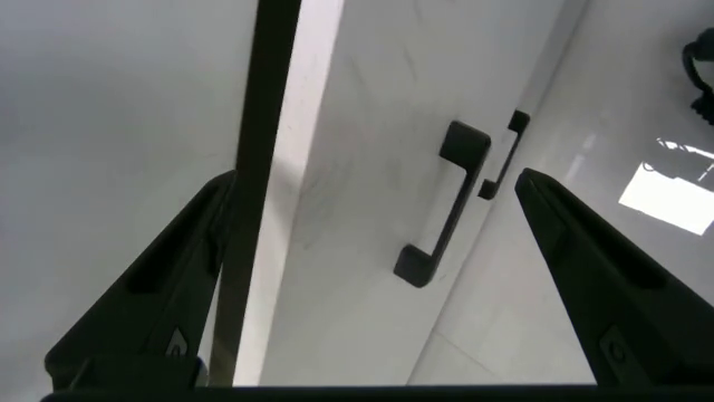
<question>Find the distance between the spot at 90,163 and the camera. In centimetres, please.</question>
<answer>11 centimetres</answer>
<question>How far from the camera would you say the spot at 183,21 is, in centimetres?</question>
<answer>11 centimetres</answer>
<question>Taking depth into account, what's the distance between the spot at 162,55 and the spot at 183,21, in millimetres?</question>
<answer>12 millimetres</answer>
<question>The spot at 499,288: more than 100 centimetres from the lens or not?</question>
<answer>no</answer>
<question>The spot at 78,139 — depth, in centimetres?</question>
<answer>10 centimetres</answer>
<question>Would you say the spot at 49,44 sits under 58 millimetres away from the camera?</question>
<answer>no</answer>
